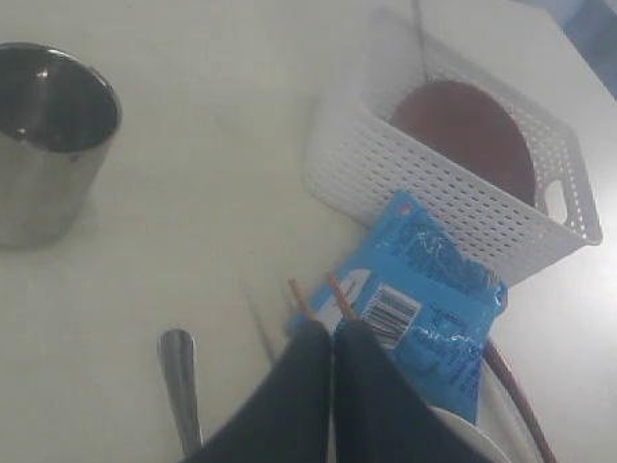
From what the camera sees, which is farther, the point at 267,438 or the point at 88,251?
the point at 88,251

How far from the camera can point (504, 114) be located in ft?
1.848

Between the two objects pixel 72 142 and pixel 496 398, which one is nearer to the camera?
pixel 72 142

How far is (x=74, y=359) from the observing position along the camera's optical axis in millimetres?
327

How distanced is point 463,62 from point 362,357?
1.676 feet

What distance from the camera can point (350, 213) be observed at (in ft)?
1.590

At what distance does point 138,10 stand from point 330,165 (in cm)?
20.5

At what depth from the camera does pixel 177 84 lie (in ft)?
1.596

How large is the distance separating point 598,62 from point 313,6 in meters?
0.965

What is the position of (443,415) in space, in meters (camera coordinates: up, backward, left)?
(-0.096, -0.352, -0.071)

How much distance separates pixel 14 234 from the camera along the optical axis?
1.089ft

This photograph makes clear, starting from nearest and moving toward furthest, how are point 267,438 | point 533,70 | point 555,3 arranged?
point 267,438
point 533,70
point 555,3

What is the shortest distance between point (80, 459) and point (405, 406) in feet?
0.842

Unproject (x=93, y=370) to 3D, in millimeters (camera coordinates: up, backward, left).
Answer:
(-66, -328, 102)

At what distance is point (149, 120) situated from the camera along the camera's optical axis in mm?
448

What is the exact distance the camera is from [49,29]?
0.459 metres

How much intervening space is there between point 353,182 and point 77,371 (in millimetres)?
219

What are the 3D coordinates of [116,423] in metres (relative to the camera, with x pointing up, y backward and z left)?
(-0.089, -0.319, 0.089)

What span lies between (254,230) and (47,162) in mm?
161

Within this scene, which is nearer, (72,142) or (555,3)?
(72,142)

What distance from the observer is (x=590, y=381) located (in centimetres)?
51.8

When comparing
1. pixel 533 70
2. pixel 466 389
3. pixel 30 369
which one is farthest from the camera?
pixel 533 70

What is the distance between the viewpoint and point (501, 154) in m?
0.548
